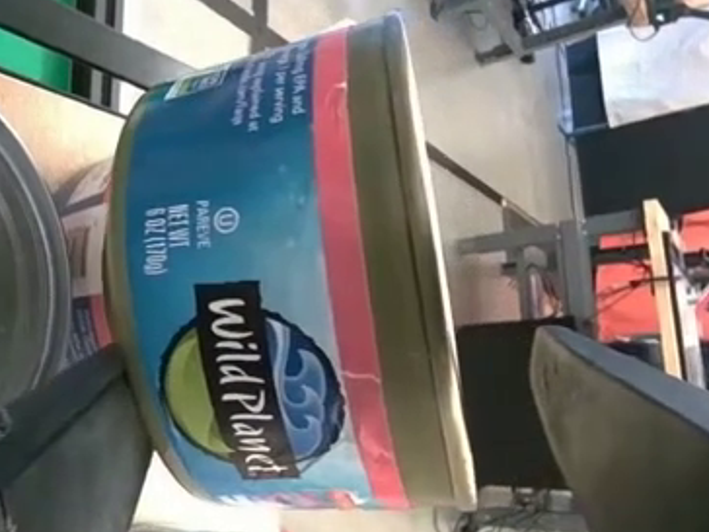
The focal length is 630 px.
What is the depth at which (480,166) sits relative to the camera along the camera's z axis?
129.04 inches

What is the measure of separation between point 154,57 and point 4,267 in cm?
6.5

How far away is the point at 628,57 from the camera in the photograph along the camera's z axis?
4.457m

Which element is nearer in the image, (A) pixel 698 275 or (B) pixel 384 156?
(B) pixel 384 156

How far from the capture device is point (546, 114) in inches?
176.46

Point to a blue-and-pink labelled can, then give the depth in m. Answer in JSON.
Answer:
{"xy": [265, 258], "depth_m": 0.084}

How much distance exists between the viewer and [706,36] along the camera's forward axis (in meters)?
4.118

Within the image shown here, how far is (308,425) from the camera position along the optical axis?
89 mm

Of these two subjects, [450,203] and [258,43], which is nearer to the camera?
[258,43]

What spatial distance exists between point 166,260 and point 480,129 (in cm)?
340.5

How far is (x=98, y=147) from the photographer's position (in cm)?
16.9

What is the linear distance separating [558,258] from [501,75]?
1.348 m

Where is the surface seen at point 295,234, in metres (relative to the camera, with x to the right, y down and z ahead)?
(-0.008, -0.004, 0.083)

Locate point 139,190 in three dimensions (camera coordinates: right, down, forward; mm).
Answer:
(-30, -11, 87)

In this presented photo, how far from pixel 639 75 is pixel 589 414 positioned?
4874mm

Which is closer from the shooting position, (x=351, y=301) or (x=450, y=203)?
(x=351, y=301)

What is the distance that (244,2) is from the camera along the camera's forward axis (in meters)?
1.769

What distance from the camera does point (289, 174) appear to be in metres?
0.083
